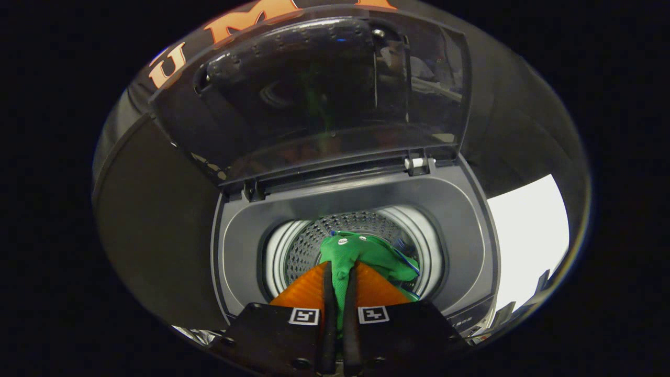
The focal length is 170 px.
Prompt: Can you estimate how far the perforated drum seen at (309, 246) is from the top-loading washing machine seen at (460, 246)? Report lengths in cm. Number only.
Response: 24.6

Prompt: Any idea how far the spot at pixel (258, 181) is from the spot at pixel (387, 178)? Report lengths in cm. Number only.
Response: 19.6

Prompt: Kindly provide the distance between the spot at pixel (341, 131) and the spot at pixel (262, 114). Report lengths in cm. Number only.
Response: 9.7

Prompt: Compare the depth of the perforated drum seen at (309, 246) and the top-loading washing machine seen at (460, 246); which is closer to the camera?
Response: top-loading washing machine

Prompt: Answer this for the image: the spot at pixel (331, 143) closer to the camera than the spot at pixel (343, 274)?
Response: Nope

Prompt: Compare the depth of the spot at pixel (359, 277) and the spot at pixel (258, 181); which is closer to the camera?
Response: spot at pixel (359, 277)

Prompt: What's farther from the viewpoint: the spot at pixel (341, 131) or the spot at pixel (387, 178)?
Response: spot at pixel (387, 178)

